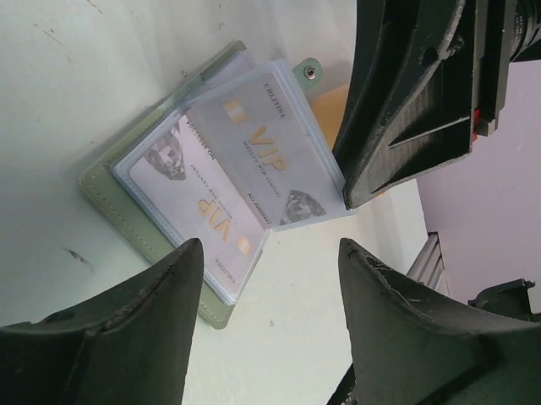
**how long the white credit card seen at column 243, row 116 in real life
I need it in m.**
0.086 meters end to end.

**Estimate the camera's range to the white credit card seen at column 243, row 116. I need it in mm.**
Maybe 178 millimeters.

